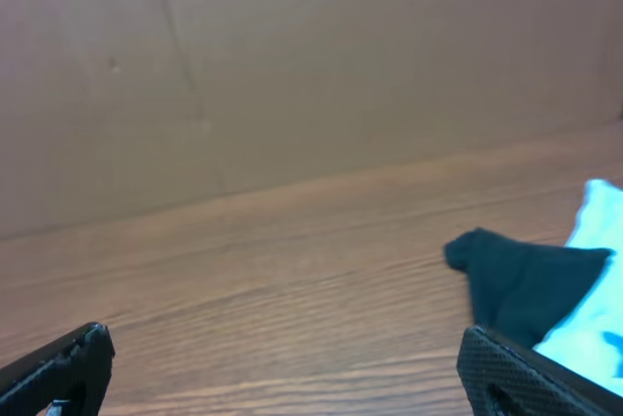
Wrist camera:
Relative to the end effector, the light blue garment located at (602, 341) falls on the right.
The fingertips would draw level with the black garment located at (531, 279) after a forward move of 188 mm.
To center on the black garment located at (531, 279), the arm must translate right.
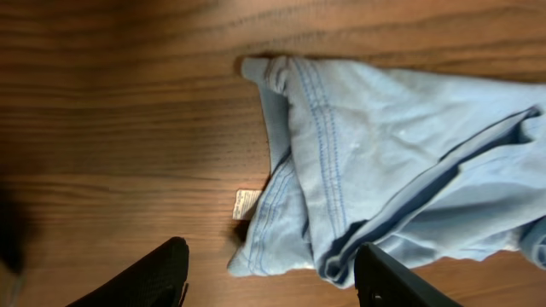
Relative to the end effector, the light blue garment located at (408, 148) falls on the right.
The fingertips would draw level with the light blue garment located at (408, 148) after a forward move of 116 mm.
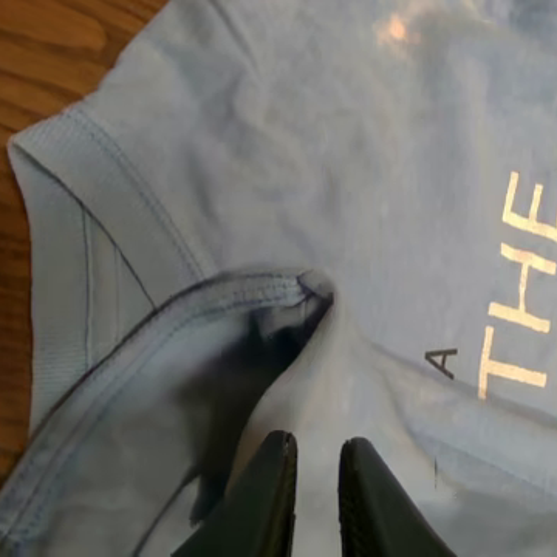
Relative to the end effector, the light blue garment located at (531, 178) falls on the right.
The fingertips would draw level with the light blue garment located at (531, 178) after a forward move of 141 mm.
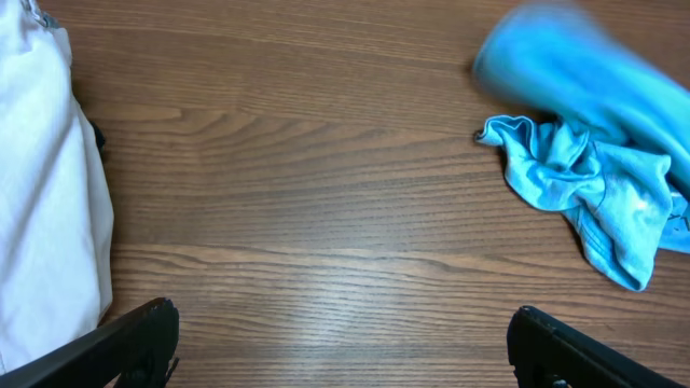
Relative to the end effector, the light blue garment located at (590, 161) falls on the right.
The fingertips would draw level with the light blue garment located at (590, 161) after a forward move of 239 mm.
